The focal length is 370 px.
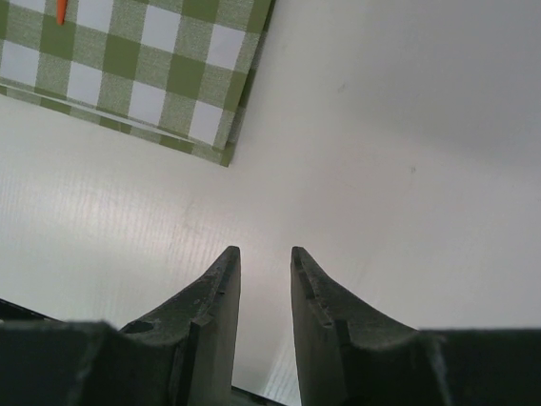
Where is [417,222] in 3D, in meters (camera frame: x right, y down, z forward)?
(0.102, 0.014, 0.259)

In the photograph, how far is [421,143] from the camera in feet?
0.810

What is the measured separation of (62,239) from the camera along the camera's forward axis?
29.8cm

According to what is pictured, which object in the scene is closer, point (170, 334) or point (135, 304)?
point (170, 334)

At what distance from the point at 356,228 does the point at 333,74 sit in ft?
0.346

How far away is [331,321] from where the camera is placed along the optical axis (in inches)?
3.01

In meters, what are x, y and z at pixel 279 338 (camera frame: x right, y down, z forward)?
(0.007, 0.108, 0.293)

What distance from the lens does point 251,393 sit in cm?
31.0

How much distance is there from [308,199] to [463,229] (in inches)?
4.29

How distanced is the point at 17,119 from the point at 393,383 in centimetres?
32.6

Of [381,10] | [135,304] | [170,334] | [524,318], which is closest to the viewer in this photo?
[170,334]

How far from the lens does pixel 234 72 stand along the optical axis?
0.807 feet

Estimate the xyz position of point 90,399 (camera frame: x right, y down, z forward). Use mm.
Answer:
(-15, 16, 30)

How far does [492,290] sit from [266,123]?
199 mm

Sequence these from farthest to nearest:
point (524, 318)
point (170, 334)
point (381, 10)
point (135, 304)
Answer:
point (135, 304) > point (524, 318) > point (381, 10) > point (170, 334)

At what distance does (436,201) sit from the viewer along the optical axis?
25.4cm

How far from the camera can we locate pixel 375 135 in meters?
0.249

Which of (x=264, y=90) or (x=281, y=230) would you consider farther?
(x=281, y=230)

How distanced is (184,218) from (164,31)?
130 millimetres

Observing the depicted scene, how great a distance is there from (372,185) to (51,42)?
0.809ft

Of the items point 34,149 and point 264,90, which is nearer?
point 264,90

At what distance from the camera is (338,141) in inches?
9.97

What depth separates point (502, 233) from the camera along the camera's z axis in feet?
0.831
